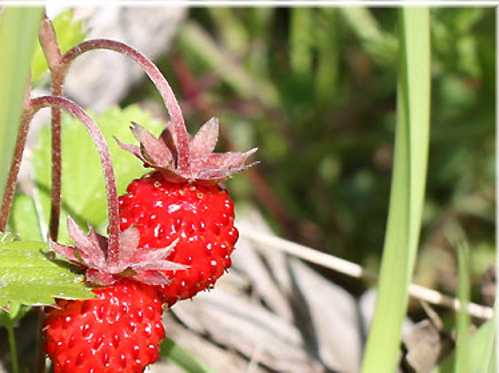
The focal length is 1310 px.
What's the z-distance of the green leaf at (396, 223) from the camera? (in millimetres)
155 mm.
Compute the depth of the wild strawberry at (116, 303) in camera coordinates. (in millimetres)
133 mm.
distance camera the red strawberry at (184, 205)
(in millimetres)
136 mm.
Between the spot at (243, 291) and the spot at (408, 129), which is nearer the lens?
The spot at (408, 129).
